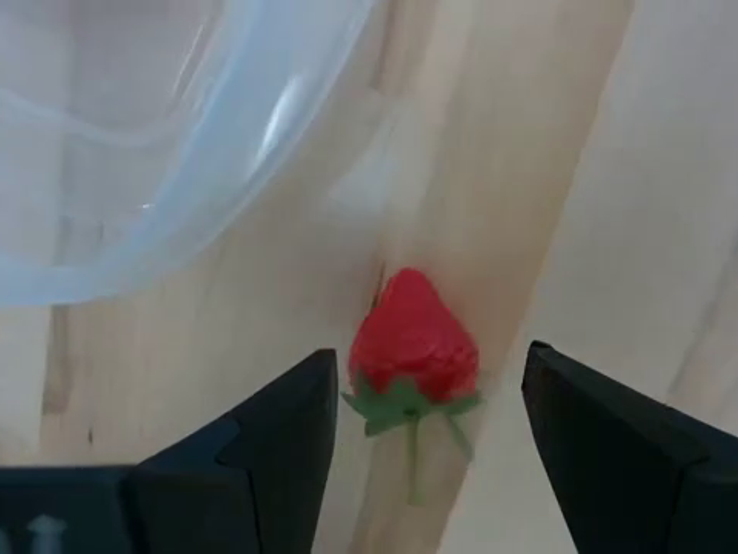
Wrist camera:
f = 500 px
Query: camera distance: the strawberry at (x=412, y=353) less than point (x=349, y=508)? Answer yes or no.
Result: Yes.
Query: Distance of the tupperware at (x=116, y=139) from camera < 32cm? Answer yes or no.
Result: Yes.
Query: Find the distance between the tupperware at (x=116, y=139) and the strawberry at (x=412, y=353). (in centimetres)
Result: 9.3cm.
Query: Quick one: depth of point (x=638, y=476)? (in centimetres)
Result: 6.3cm.
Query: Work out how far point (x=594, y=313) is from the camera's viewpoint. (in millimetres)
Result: 126mm.
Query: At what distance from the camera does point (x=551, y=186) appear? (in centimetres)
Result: 12.0cm.
